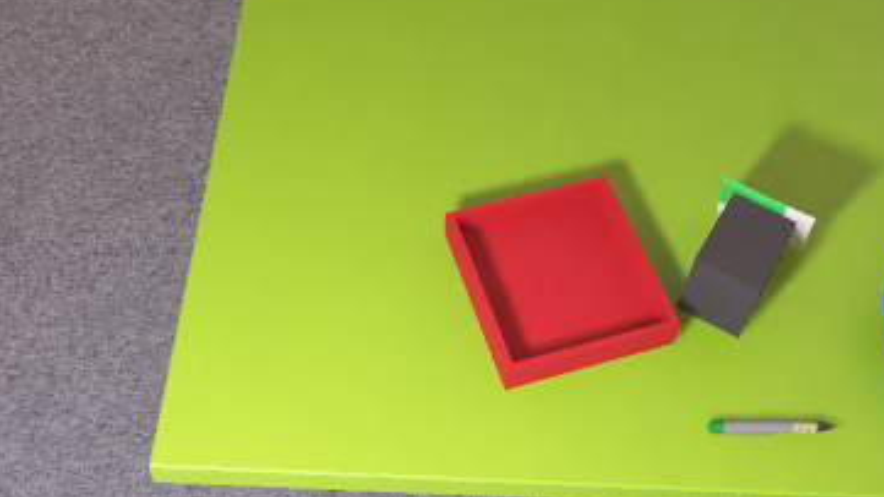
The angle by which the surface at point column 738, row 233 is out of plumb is 90°.
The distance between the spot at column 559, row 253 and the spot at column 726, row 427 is 199 millimeters.
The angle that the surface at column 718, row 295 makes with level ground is 90°.
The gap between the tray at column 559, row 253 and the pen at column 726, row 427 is 72 millimeters.
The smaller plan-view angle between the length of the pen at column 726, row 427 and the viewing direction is 86°.
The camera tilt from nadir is 34°.
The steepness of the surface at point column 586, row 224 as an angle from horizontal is 0°.
